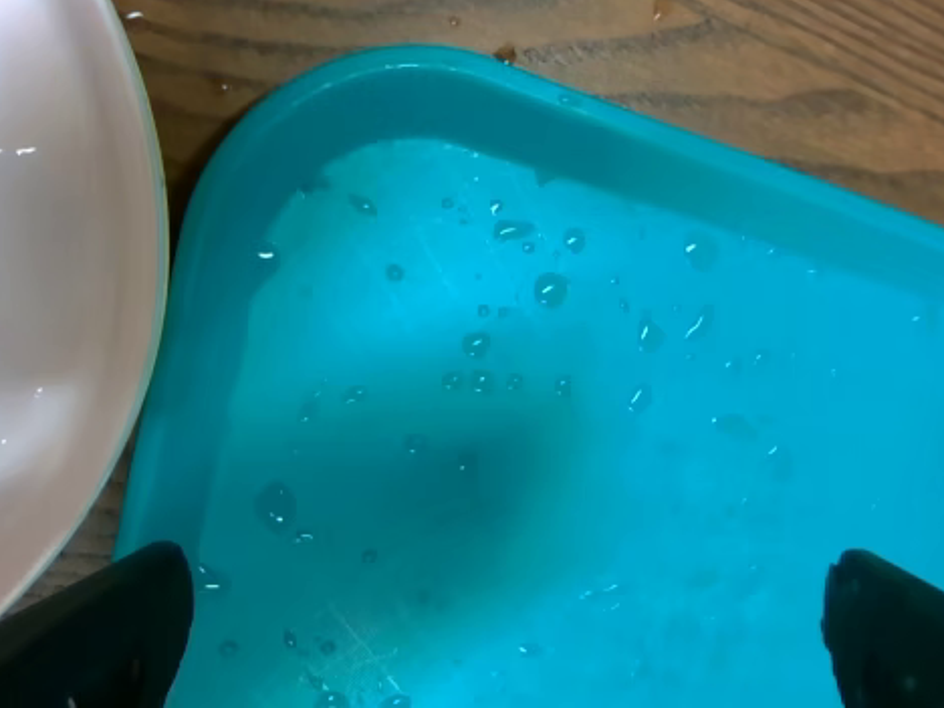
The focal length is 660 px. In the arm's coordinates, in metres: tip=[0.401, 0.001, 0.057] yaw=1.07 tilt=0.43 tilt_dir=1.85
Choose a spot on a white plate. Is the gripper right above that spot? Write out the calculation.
White plate: at (11, 160)
Going straight down, the gripper lands at: (421, 446)
Error right in the image ~ -0.075 m
Error up in the image ~ 0.063 m
Image right, in the arm's axes = (cos(yaw), sin(yaw)) = (cos(1.07), sin(1.07)) = (0.480, 0.877)
Image up, in the arm's axes = (-sin(yaw), cos(yaw)) = (-0.877, 0.480)
Move = error right * image right + error up * image up = -0.075 * (0.480, 0.877) + 0.063 * (-0.877, 0.480) = (-0.091, -0.036) m
Target = tip + move = (0.401, 0.001) + (-0.091, -0.036) = (0.310, -0.035) m
Distance to move = sqrt((-0.091)**2 + (-0.036)**2) = 0.098 m
Lined up (within 0.02 m)? 0.098 >= 0.02, so no
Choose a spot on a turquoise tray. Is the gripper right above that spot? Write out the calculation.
Turquoise tray: at (579, 372)
Going straight down, the gripper lands at: (421, 446)
Error right in the image ~ 0.041 m
Error up in the image ~ 0.017 m
Image right, in the arm's axes = (cos(yaw), sin(yaw)) = (cos(1.07), sin(1.07)) = (0.480, 0.877)
Image up, in the arm's axes = (-sin(yaw), cos(yaw)) = (-0.877, 0.480)
Move = error right * image right + error up * image up = 0.041 * (0.480, 0.877) + 0.017 * (-0.877, 0.480) = (0.005, 0.044) m
Target = tip + move = (0.401, 0.001) + (0.005, 0.044) = (0.406, 0.045) m
Distance to move = sqrt(0.005**2 + 0.044**2) = 0.044 m
Lined up (within 0.02 m)? 0.044 >= 0.02, so no
